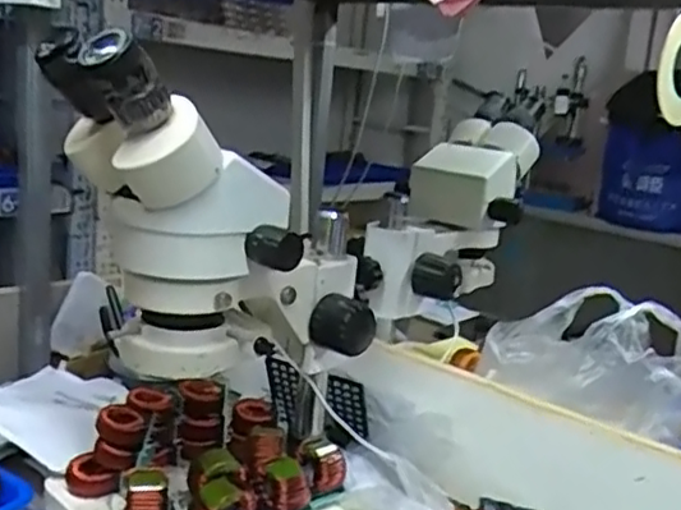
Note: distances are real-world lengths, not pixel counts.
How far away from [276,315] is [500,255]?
197.0 centimetres

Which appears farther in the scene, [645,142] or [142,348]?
[645,142]

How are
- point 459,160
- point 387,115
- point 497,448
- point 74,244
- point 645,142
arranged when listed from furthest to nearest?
point 387,115 > point 645,142 > point 74,244 > point 459,160 > point 497,448

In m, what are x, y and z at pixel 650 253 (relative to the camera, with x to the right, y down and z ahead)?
(0.972, -0.004, 2.352)

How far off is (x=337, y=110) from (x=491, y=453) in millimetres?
2054

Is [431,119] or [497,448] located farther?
[431,119]

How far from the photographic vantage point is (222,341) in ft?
1.981

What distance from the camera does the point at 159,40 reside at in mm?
1601

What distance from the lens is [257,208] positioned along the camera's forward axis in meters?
0.568

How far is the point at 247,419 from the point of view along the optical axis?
0.771m

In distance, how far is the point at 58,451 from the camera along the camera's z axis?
0.705 meters

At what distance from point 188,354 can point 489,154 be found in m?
0.520

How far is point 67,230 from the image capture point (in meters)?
1.618

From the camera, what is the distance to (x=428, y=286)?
88.0 centimetres

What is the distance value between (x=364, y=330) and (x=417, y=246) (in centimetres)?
21.5

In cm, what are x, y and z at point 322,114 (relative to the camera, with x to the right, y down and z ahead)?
(-2.7, -21.7, 117.1)

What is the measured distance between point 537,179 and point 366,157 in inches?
23.08

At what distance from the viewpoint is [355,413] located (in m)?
0.800

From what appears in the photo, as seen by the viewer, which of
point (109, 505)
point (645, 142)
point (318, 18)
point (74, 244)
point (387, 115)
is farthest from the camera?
point (387, 115)

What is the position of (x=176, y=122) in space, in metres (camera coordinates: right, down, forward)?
(-0.114, -0.093, 0.531)

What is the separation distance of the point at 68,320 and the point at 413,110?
1.810 metres

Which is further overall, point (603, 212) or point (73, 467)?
point (603, 212)

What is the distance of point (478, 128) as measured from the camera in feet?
3.309
